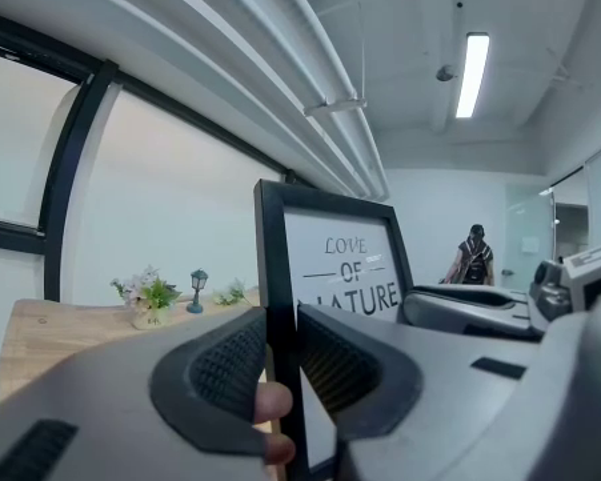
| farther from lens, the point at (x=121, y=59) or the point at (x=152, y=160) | The point at (x=152, y=160) |
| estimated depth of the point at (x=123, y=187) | 78.0 cm |
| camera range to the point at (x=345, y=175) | 245.3 cm |
